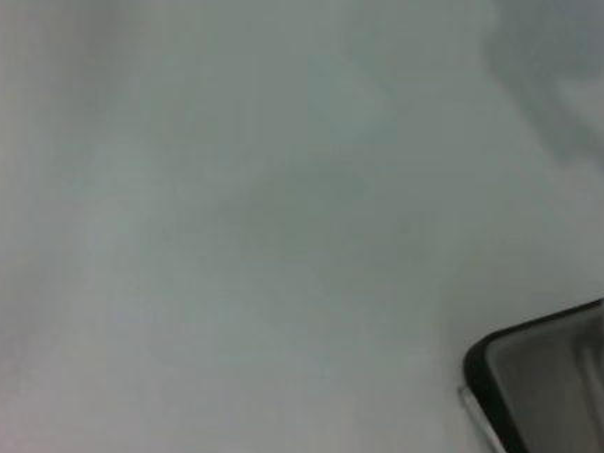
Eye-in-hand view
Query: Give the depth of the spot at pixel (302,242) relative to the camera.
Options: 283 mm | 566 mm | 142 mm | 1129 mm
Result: 283 mm
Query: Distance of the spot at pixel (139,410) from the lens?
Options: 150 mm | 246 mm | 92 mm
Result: 246 mm
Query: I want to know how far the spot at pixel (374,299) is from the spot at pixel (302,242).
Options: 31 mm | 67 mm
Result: 31 mm
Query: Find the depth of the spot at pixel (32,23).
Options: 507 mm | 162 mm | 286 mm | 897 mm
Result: 286 mm
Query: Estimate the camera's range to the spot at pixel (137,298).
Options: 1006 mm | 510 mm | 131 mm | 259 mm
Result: 259 mm
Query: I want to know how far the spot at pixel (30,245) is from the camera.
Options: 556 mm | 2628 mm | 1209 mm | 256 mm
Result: 256 mm
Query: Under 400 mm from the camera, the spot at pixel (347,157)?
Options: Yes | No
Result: Yes
